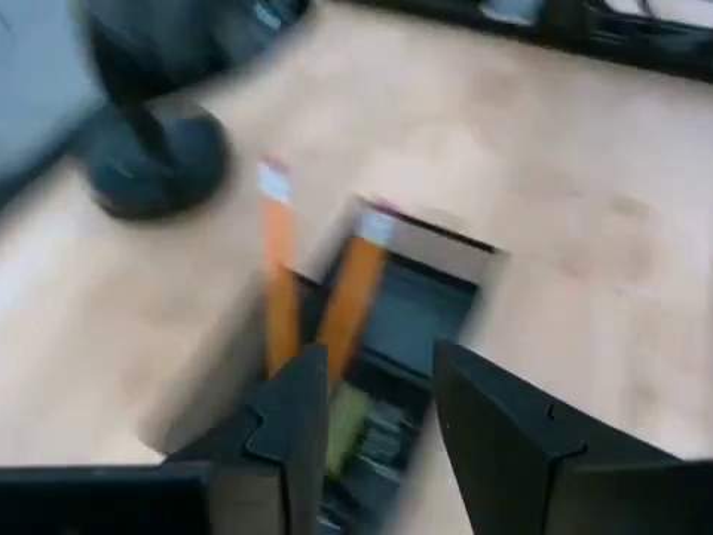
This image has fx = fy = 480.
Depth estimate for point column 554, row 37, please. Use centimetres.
About 53.5 centimetres.
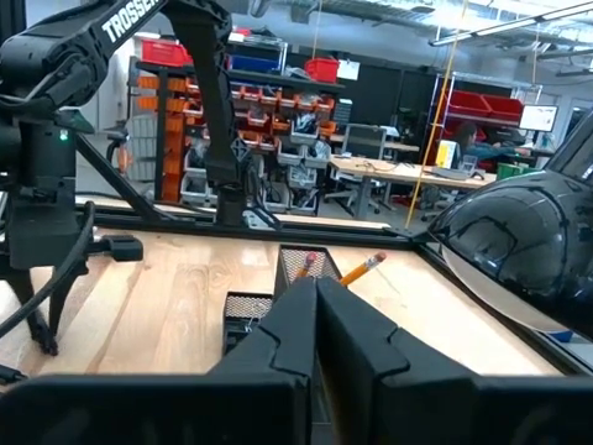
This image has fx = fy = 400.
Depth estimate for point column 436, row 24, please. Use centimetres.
About 447.4 centimetres.
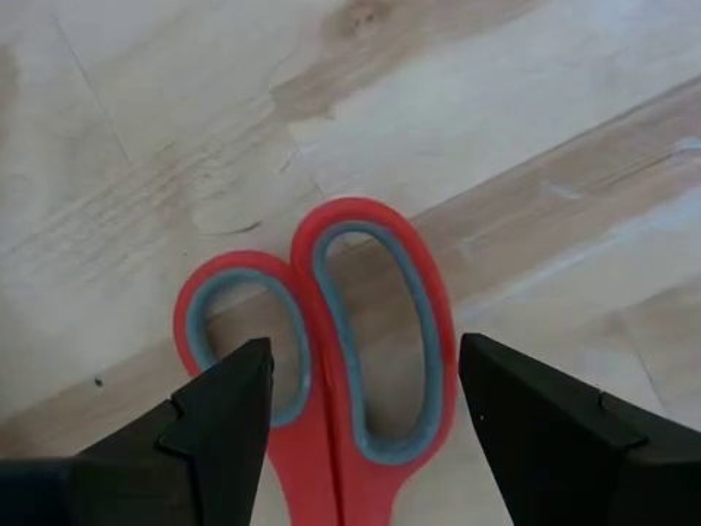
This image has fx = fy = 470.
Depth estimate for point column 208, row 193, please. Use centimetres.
About 12.8 centimetres.
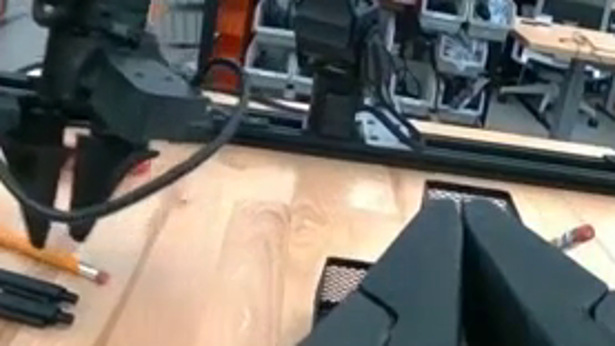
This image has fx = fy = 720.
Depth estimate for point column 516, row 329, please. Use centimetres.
About 7.2 centimetres.
